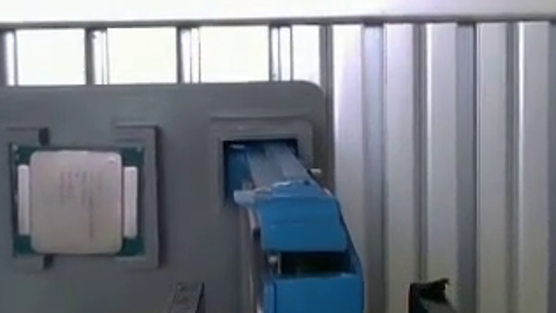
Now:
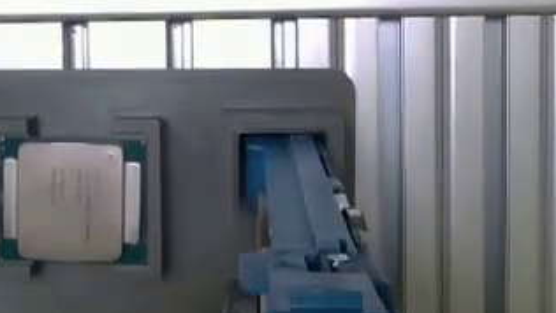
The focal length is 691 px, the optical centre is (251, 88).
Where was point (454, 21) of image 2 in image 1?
[430, 28]
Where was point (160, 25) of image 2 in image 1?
[169, 30]
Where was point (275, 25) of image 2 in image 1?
[272, 30]
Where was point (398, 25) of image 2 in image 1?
[381, 31]
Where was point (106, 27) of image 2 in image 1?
[115, 32]
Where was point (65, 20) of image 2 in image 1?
[79, 26]
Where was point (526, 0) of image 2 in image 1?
[494, 10]
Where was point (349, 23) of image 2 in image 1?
[337, 29]
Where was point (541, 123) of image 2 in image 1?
[507, 121]
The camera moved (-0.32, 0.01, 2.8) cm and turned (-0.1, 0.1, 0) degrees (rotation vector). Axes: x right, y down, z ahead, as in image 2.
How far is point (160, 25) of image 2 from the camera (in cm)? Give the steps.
Same point in image 1: (169, 30)
Lens distortion: small
Without the rotation = (169, 30) rotated by (0.1, -0.1, 0) degrees = (168, 29)
Parallax in x = 168 − 160 = 8 px, too small to triangulate
Depth ≈ 26.0 cm
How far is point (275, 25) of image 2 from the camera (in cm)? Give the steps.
Same point in image 1: (272, 30)
Lens distortion: small
Without the rotation = (272, 30) rotated by (0.1, -0.1, 0) degrees = (271, 29)
Parallax in x = 271 − 275 = -4 px, too small to triangulate
Depth ≈ 26.1 cm
